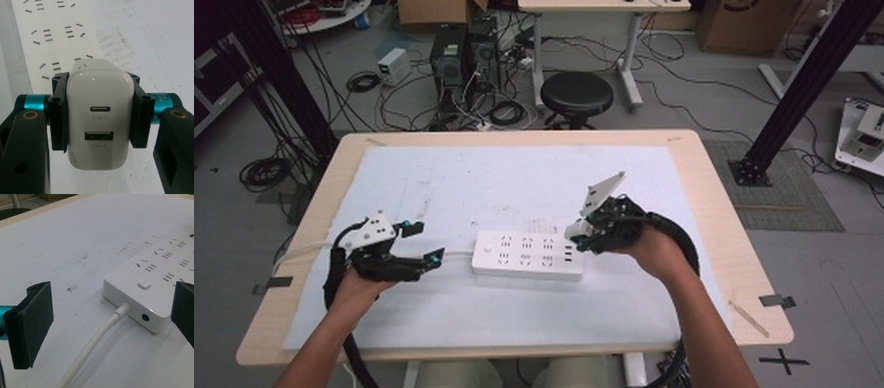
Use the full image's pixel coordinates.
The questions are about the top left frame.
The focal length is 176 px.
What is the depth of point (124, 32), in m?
0.251
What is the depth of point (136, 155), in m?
0.208
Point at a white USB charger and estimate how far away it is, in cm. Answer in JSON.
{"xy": [99, 117], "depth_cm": 9.1}
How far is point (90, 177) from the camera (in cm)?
19.4
